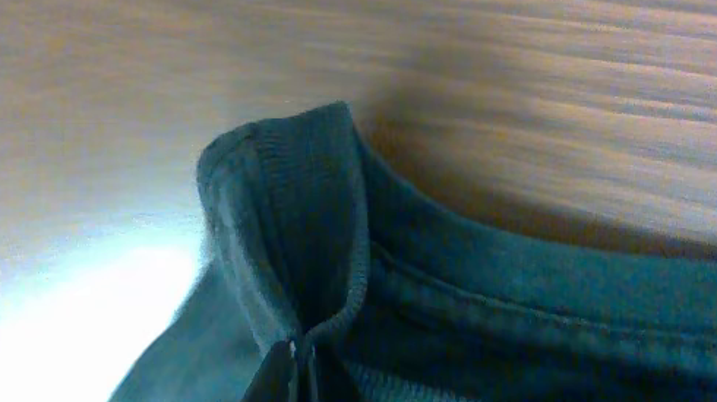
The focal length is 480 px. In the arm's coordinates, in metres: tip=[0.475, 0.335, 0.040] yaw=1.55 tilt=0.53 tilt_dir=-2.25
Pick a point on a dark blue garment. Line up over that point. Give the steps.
Dark blue garment: at (518, 345)
Spot straight below the gripper: (371, 295)
Offset right in the picture ≈ 0.039 m
Offset up in the picture ≈ -0.010 m
Picture right, in the arm's axes = (cos(yaw), sin(yaw)) = (cos(1.55), sin(1.55)) = (0.021, 1.000)
Picture up, in the arm's axes = (-sin(yaw), cos(yaw)) = (-1.000, 0.021)
Move = offset right × picture right + offset up × picture up = 0.039 × (0.021, 1.000) + (-0.010) × (-1.000, 0.021) = (0.011, 0.039) m
Goal = tip + move = (0.475, 0.335) + (0.011, 0.039) = (0.486, 0.374) m
Distance to move = √(0.011² + 0.039²) = 0.041 m
Lined up already (within 0.02 m)? 0.041 ≥ 0.02, so no
